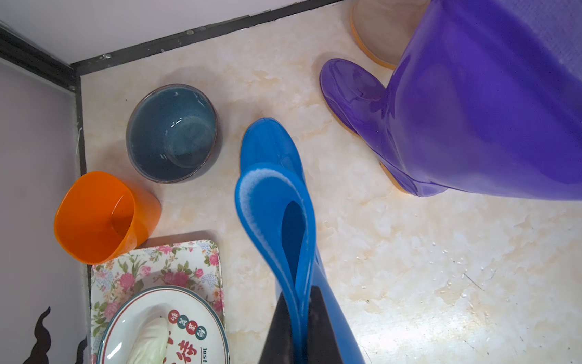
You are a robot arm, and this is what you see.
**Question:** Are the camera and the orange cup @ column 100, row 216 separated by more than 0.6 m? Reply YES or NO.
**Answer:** NO

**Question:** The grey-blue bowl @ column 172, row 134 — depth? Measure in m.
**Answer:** 0.386 m

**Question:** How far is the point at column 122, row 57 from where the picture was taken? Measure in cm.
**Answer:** 44.7 cm

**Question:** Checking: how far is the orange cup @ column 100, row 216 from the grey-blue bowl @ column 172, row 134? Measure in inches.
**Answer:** 6.7 in

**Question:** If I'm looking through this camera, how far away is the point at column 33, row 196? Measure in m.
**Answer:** 0.392 m

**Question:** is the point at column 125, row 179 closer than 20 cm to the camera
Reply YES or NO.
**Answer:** NO

